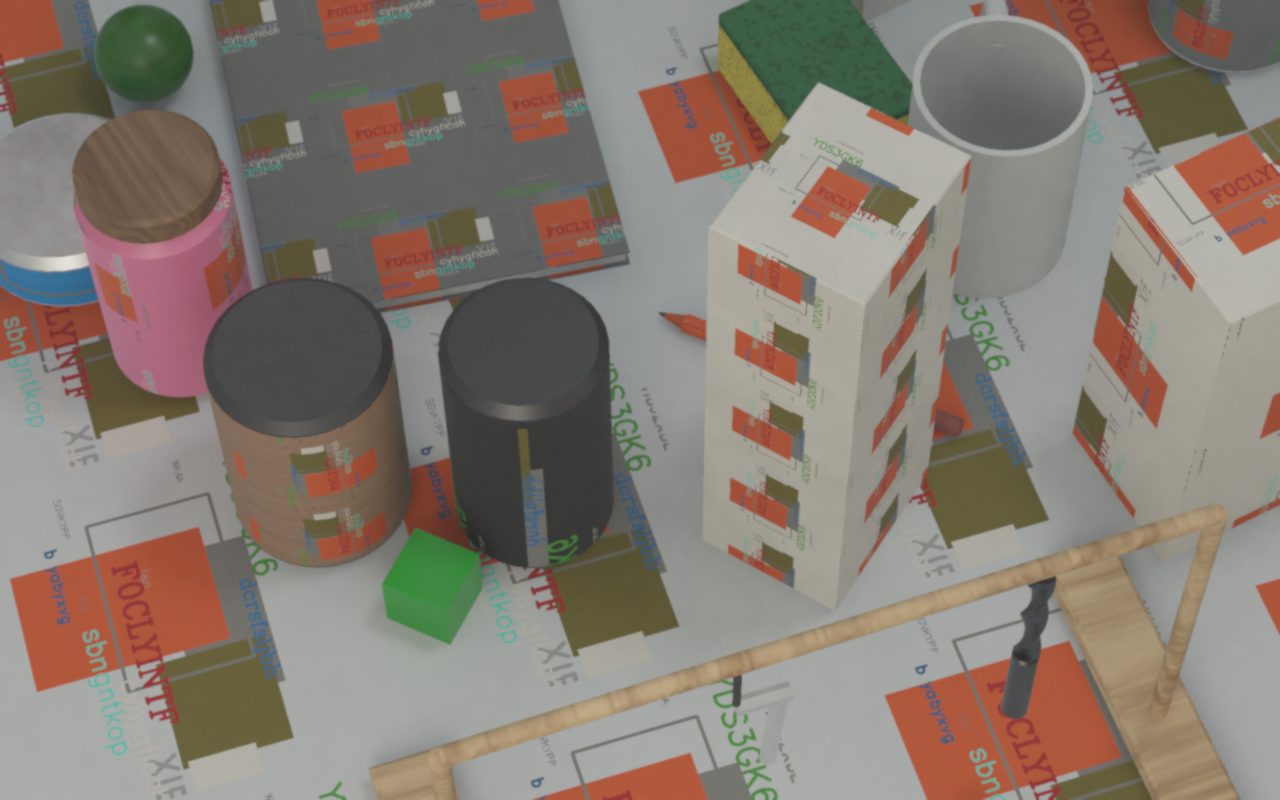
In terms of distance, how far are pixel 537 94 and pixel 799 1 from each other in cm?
12.5

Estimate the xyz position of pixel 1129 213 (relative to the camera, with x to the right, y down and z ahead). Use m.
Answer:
(0.184, -0.070, 1.139)

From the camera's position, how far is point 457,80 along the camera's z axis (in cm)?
137.4

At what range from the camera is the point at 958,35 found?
4.177 ft

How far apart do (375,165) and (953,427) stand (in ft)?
0.94

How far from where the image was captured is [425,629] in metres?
1.23

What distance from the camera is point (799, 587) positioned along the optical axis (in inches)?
48.72

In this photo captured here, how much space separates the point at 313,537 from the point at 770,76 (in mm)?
297

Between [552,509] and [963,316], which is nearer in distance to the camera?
[552,509]

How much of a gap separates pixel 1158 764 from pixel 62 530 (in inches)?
18.03

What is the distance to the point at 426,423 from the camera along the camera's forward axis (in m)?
1.29

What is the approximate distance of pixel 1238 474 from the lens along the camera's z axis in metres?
1.21

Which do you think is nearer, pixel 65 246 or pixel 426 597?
pixel 426 597

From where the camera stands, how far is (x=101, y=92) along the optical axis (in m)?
1.38

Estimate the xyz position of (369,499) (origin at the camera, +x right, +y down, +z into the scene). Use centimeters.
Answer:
(-10.9, 4.0, 121.6)

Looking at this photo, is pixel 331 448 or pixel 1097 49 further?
pixel 1097 49

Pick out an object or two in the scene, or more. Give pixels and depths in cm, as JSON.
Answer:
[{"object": "hex key", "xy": [775, 717], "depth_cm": 107.7}, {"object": "block", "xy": [432, 586], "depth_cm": 121.1}]

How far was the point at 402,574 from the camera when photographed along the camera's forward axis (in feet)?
3.98
